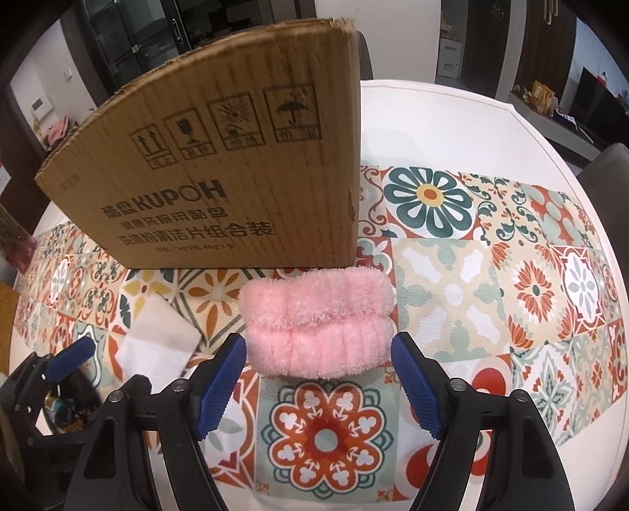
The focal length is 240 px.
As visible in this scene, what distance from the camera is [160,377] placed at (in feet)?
0.49

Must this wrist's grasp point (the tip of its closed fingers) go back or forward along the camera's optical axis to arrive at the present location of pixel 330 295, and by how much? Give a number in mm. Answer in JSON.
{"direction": "back", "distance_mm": 20}

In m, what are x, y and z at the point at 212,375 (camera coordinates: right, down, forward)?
(-0.039, 0.039, 0.079)

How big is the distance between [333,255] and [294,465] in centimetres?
14.2

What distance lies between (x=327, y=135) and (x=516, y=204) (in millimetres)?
240

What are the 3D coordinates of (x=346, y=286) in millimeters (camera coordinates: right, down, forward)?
(14, 7, 114)

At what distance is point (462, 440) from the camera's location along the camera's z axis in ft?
0.15

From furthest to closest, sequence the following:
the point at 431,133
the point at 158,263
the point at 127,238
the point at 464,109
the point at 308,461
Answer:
the point at 464,109 > the point at 431,133 > the point at 158,263 > the point at 127,238 > the point at 308,461

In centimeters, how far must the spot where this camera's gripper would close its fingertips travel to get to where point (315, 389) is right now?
4.1

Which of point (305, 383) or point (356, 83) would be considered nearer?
point (356, 83)

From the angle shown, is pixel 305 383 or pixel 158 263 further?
pixel 158 263

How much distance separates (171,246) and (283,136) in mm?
125

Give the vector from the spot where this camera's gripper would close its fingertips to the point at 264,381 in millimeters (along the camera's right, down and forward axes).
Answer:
(-37, 37, 17)

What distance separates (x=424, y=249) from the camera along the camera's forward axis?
178 millimetres

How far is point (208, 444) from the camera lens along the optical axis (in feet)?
0.41

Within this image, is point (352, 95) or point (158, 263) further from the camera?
point (158, 263)

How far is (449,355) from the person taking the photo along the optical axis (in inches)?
5.49

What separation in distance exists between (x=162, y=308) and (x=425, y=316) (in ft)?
0.69

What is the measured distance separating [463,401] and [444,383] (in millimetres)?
12

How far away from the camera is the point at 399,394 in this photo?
0.13m

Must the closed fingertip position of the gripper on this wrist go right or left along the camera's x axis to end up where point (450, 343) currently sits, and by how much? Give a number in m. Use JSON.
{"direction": "right", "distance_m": 0.089}

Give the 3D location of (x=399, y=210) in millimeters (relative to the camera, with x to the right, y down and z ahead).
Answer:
(70, -53, 198)

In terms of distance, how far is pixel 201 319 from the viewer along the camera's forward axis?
0.17 metres

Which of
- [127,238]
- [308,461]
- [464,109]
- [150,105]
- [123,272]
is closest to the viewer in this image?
[150,105]

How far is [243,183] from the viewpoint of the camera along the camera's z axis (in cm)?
10.0

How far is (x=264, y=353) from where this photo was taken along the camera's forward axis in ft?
0.37

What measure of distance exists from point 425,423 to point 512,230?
8.18 inches
